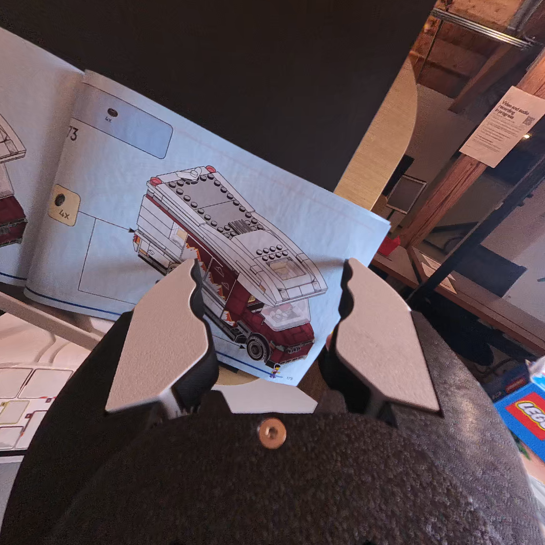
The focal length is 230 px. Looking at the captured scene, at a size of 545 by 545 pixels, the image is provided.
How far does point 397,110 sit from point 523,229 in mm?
5147

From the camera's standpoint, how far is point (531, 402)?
209 mm

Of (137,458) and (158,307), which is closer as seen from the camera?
(137,458)

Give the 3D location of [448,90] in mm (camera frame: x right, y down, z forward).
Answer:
(3684, -3808, 4775)

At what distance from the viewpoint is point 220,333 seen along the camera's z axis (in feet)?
0.476

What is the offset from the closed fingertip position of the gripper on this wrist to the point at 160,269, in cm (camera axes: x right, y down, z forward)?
(-6.5, 0.7, -1.0)

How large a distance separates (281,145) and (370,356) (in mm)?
113

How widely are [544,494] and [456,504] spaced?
1.001ft

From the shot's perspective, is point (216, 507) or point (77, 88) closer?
point (216, 507)

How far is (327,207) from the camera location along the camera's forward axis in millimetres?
130

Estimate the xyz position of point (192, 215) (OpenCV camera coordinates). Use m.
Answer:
(-0.044, -0.032, 0.127)

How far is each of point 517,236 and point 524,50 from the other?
237.8 centimetres

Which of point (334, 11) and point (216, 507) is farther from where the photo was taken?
point (334, 11)

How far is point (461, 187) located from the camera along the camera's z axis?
184.6 cm

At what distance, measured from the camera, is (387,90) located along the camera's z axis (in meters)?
0.120

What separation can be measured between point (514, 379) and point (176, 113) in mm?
379

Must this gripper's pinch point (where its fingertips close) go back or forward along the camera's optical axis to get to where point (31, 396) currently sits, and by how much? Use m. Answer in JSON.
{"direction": "forward", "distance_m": 0.075}

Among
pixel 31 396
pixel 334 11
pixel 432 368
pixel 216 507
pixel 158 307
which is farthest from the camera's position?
pixel 31 396

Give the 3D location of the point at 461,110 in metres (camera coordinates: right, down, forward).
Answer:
(3.880, -3.315, 4.689)

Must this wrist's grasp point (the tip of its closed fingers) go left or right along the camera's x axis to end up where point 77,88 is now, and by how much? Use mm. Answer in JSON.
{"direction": "left", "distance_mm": 99}

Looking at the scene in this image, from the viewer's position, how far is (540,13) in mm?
2213

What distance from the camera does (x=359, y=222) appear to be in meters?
0.133

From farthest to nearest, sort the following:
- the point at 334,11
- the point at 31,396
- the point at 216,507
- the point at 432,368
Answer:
1. the point at 31,396
2. the point at 334,11
3. the point at 432,368
4. the point at 216,507

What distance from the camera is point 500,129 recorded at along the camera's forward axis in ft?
5.402

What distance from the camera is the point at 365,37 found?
0.115 m

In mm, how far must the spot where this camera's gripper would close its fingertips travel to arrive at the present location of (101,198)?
100
